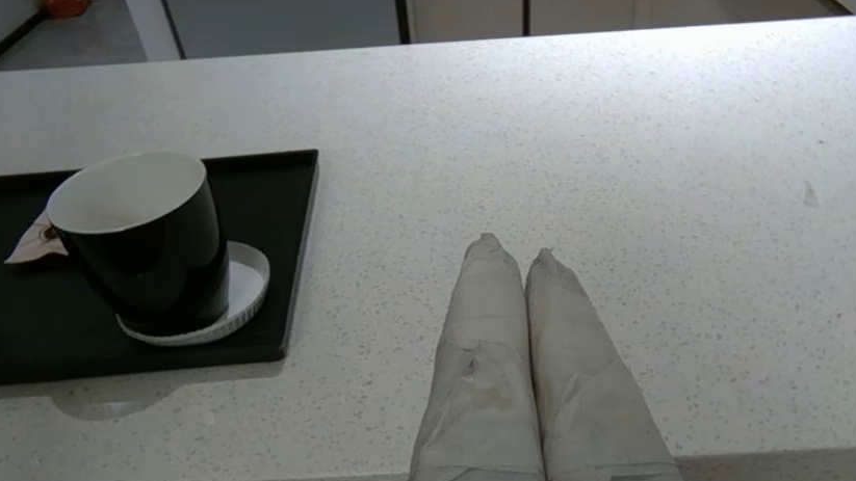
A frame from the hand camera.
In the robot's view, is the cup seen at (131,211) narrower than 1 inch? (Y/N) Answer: N.
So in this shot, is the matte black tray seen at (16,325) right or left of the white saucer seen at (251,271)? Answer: left
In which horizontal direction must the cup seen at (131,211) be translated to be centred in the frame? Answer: right
